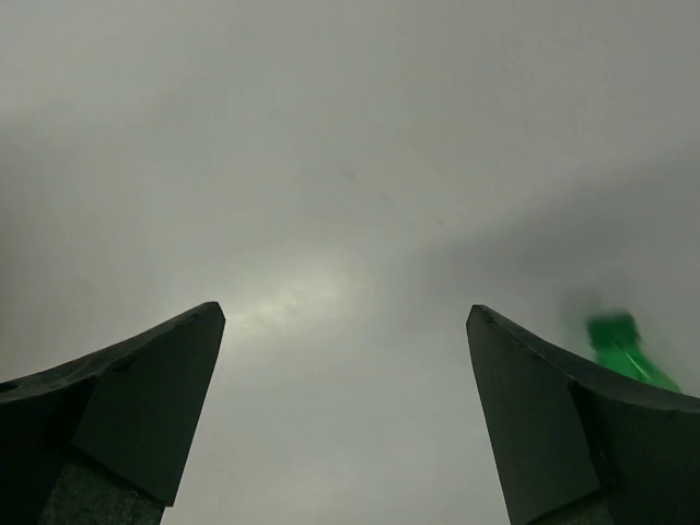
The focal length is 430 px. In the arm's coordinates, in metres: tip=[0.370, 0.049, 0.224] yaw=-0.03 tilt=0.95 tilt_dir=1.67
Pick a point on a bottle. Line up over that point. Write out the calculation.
Bottle: at (616, 341)
Where the gripper would land: (401, 298)
Gap right in the picture ≈ 0.153 m
Gap up in the picture ≈ -0.029 m
Picture right, in the arm's axes = (cos(yaw), sin(yaw)) = (cos(-0.03), sin(-0.03)) = (1.000, -0.030)
Picture up, in the arm's axes = (-sin(yaw), cos(yaw)) = (0.030, 1.000)
Move = gap right * picture right + gap up * picture up = 0.153 * (1.000, -0.030) + (-0.029) * (0.030, 1.000) = (0.152, -0.034) m
Goal = tip + move = (0.370, 0.049) + (0.152, -0.034) = (0.522, 0.015) m
Length of the move = sqrt(0.152^2 + (-0.034)^2) = 0.156 m
Lined up already (within 0.02 m)? 0.156 >= 0.02, so no
